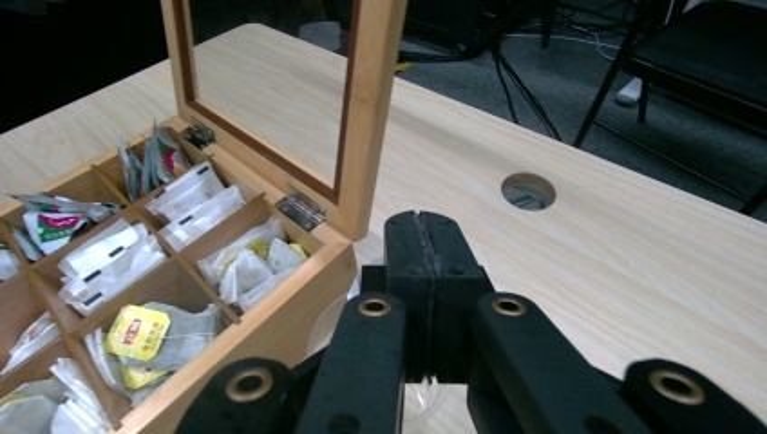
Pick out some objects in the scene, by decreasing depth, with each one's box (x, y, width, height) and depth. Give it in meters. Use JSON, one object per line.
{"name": "black chair", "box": [573, 0, 194, 213], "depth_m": 0.885}
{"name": "white paper packet", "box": [147, 161, 77, 60], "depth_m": 0.307}
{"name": "white paper packet", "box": [24, 212, 63, 43], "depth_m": 0.284}
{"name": "white paper packet", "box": [159, 186, 87, 65], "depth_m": 0.280}
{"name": "white tea bag", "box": [268, 239, 38, 34], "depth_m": 0.274}
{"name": "wooden tea box", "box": [0, 0, 405, 432], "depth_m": 0.271}
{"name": "white paper packet", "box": [58, 219, 90, 59], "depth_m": 0.270}
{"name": "clear glass", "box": [190, 0, 157, 186], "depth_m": 0.261}
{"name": "white paper packet", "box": [197, 217, 89, 71], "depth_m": 0.260}
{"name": "white tea bag", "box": [219, 250, 54, 54], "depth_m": 0.246}
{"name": "white paper packet", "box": [60, 235, 106, 81], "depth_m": 0.243}
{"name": "white paper packet", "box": [0, 311, 60, 65], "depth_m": 0.235}
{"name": "white tea bag", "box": [119, 302, 100, 69], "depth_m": 0.231}
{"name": "white tea bag", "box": [11, 378, 56, 25], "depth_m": 0.216}

